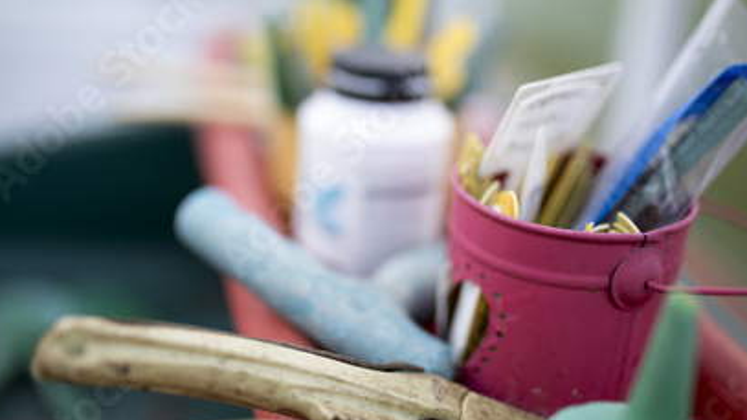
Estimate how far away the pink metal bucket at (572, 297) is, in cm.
34.9
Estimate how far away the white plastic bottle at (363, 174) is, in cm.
48.7
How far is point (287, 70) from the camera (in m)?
0.609
